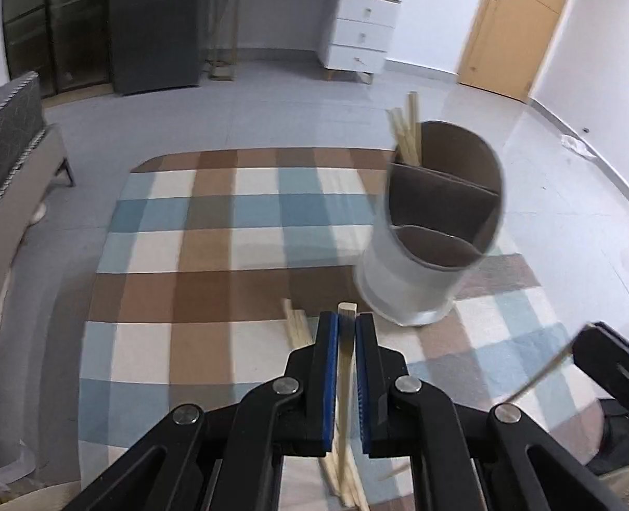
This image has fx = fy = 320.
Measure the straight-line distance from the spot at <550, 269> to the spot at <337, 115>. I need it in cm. ~111.4 cm
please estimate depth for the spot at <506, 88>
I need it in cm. ~223.4 cm
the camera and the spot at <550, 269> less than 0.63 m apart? No
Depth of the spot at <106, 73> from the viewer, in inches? ~50.6 in
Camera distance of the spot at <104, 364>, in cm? ~25.5 cm
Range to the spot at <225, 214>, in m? ~0.402 m
